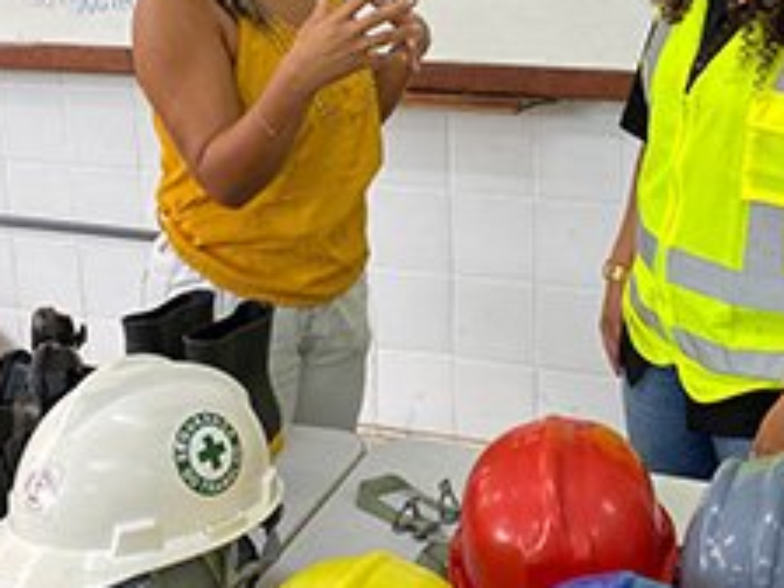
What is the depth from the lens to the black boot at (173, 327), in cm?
125.6
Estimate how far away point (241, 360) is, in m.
1.278
